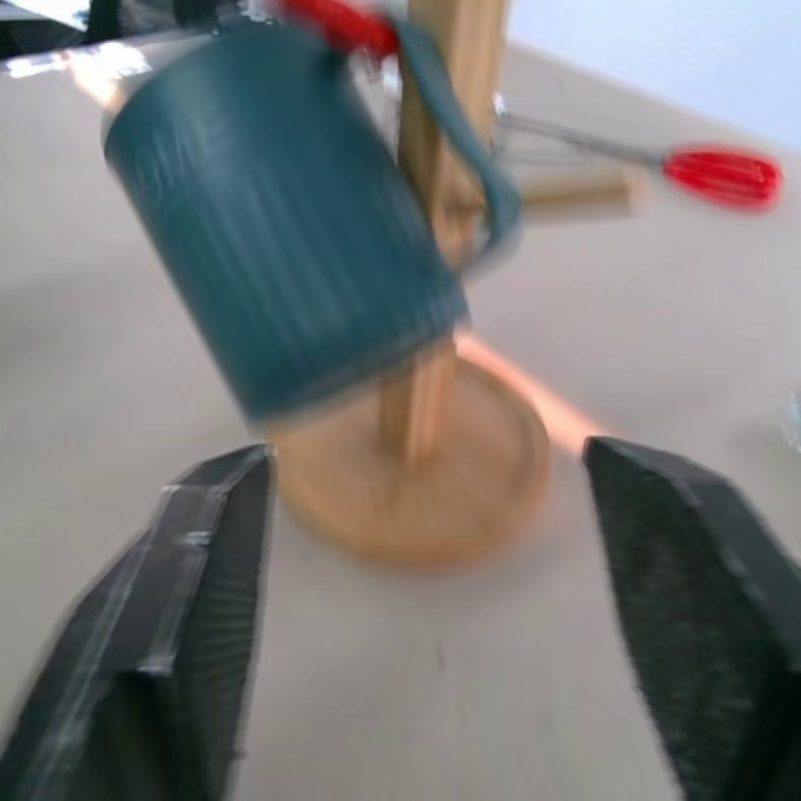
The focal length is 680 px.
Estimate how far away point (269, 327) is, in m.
0.168
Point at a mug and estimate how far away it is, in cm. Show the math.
Pixel: (250, 158)
Opposite edges: (194, 48), (371, 375)
Apparent span = √((371 - 194)² + (375 - 48)²) = 372 px
Physical span ≈ 9.1 cm
Depth = focal length · physical span / apparent span = 680 · 9.1 / 372 = 16.6 cm
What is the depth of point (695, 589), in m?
0.070
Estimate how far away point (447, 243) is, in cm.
20.1
